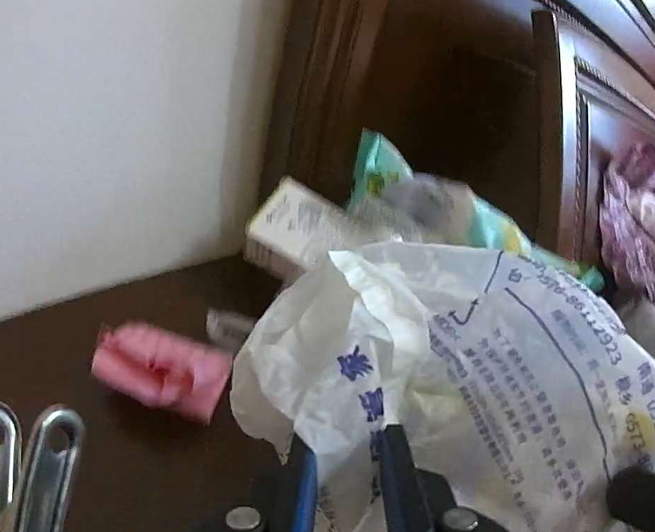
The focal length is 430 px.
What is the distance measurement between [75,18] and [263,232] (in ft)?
0.618

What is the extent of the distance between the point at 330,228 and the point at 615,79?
38.1 cm

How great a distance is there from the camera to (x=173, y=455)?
214mm

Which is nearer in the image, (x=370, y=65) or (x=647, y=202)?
(x=370, y=65)

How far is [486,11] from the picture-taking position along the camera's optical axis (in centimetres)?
33.1

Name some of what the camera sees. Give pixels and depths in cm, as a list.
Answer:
- crumpled pink paper (159, 372): 21.5 cm
- dark wooden headboard (433, 56): 33.5 cm
- dark wooden nightstand (32, 379): 23.0 cm
- white wall (46, 91): 21.1 cm
- white plastic bag (510, 379): 12.0 cm
- white carton (292, 232): 27.8 cm

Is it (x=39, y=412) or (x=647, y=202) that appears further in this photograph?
(x=647, y=202)

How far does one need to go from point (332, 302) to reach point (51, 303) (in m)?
0.265

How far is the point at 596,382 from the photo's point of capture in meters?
0.117

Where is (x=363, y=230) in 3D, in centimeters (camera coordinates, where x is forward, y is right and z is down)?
(28.9, 2.4, -2.4)

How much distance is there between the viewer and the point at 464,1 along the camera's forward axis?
0.313 meters

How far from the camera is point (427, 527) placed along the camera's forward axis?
2.74 inches

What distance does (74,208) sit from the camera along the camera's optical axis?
0.268 m

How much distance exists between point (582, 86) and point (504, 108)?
8.5 cm

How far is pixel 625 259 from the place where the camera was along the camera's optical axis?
390 mm

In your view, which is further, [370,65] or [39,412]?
[370,65]

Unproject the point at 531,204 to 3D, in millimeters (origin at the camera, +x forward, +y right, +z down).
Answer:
(334, 171, -56)

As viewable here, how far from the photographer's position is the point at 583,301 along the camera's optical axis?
0.430ft
